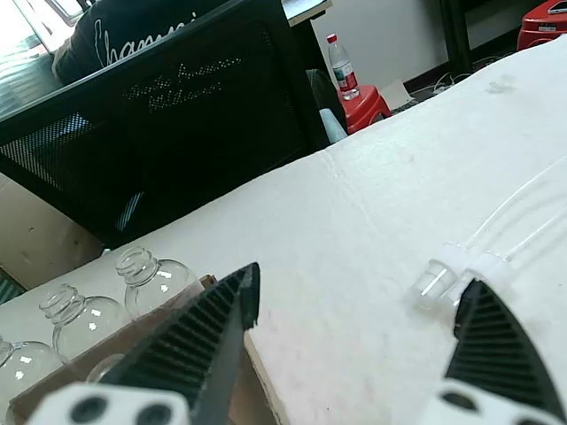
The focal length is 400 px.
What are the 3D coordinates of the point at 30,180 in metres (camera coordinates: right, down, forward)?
(-0.384, -0.049, 0.591)

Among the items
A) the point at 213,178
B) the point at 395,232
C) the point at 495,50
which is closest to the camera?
the point at 395,232

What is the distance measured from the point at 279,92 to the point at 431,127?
27.1 cm

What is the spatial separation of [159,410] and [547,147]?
367mm

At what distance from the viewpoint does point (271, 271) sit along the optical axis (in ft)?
1.181

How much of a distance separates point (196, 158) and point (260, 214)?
266mm

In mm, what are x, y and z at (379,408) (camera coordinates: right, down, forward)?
(51, 112, 229)

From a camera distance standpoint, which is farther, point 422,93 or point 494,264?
point 422,93

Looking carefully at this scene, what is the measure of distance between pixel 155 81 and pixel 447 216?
41.5cm

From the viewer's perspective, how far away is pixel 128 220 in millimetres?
702

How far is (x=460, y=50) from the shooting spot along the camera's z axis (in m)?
2.113

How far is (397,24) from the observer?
6.969 ft

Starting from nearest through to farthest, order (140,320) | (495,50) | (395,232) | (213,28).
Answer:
(140,320) < (395,232) < (213,28) < (495,50)

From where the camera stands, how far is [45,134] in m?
0.548

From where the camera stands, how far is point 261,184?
1.626 ft

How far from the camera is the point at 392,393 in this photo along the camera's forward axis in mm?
232

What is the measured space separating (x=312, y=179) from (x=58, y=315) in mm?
299

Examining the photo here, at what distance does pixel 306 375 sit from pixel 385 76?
7.327 feet

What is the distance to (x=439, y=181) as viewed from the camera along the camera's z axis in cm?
36.1

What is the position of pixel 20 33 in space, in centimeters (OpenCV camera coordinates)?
(-127.3, -84.8, 186.9)

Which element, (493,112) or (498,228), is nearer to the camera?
(498,228)

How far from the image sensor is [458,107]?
0.445 m

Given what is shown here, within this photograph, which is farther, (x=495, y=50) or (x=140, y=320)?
(x=495, y=50)
